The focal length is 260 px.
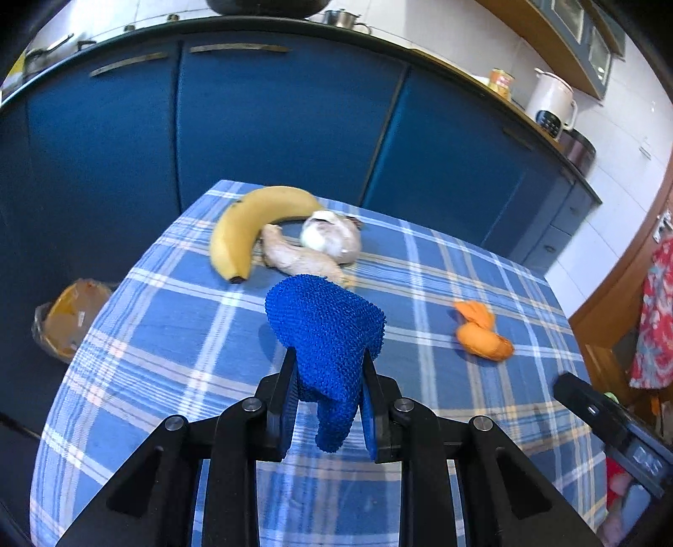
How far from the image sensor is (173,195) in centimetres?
40.6

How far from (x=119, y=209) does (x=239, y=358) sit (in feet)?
1.572

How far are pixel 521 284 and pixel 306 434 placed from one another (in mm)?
348

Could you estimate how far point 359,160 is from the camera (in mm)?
459

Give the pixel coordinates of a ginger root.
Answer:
(298, 261)

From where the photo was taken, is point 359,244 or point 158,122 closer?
point 359,244

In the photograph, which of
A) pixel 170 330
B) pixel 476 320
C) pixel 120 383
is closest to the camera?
pixel 120 383

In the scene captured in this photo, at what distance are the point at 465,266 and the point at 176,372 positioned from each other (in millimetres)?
310

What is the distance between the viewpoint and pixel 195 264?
19.8 centimetres

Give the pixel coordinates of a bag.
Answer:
[67,316]

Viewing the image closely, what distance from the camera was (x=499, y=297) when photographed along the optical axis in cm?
26.2

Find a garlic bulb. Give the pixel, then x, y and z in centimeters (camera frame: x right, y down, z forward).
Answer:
(332, 237), at (0.1, -4.2, 21.4)

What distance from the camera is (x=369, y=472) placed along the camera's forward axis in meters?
0.121

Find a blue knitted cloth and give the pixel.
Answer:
(326, 324)

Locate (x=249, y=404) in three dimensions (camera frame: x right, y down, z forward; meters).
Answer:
(-0.025, 0.036, 0.072)

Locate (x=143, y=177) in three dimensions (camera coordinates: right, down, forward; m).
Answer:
(-0.347, -0.204, 0.356)

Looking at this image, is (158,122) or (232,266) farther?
(158,122)

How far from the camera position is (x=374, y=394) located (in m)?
0.078

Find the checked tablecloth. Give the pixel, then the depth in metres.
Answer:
[168, 336], 0.149 metres

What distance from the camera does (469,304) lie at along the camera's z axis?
0.721 feet

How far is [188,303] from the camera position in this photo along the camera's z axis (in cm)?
17.1

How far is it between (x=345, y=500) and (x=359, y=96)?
0.515 meters

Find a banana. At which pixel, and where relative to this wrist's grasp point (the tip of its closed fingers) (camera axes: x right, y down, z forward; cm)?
(248, 227), offset (-6.8, -8.5, 7.5)
